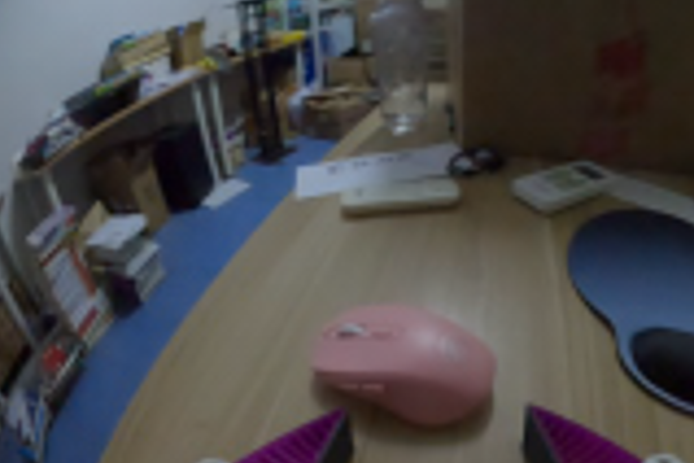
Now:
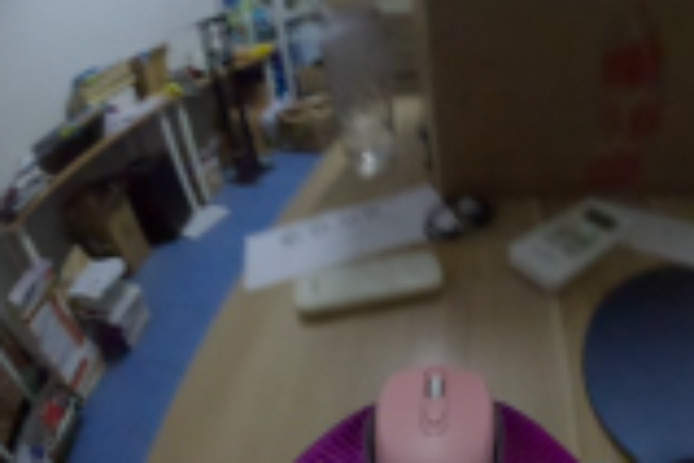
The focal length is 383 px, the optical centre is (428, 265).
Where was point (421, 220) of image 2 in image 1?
[445, 162]
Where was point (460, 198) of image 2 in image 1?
[477, 150]
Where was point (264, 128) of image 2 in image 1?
[290, 112]
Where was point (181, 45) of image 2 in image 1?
[217, 23]
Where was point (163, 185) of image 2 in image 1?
[189, 154]
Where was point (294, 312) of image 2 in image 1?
[339, 210]
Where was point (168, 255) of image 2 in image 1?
[186, 222]
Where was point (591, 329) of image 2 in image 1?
[575, 237]
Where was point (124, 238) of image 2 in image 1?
[145, 200]
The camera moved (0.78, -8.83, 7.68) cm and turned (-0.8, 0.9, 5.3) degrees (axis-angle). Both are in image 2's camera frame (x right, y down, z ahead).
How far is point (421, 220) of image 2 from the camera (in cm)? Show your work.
Same point in image 1: (445, 162)
Lens distortion: small
Without the rotation = (445, 162) rotated by (0.8, -0.9, -5.3) degrees = (429, 155)
Parallax in y = 155 - 220 = -65 px
Pixels from centre = 155 - 265 = -110 px
Depth = (focal length * move down - pixels from centre * move ahead) / parallax = (383 * (-8.83) - (-110) * 7.68) / (-65) = (-3381.89 - (-844.8)) / (-65) = -2537.09 / (-65) = 39.0 cm
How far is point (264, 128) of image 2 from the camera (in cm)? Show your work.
Same point in image 1: (290, 112)
Lens distortion: too large to triangulate
Depth by eye ~ 248.9 cm
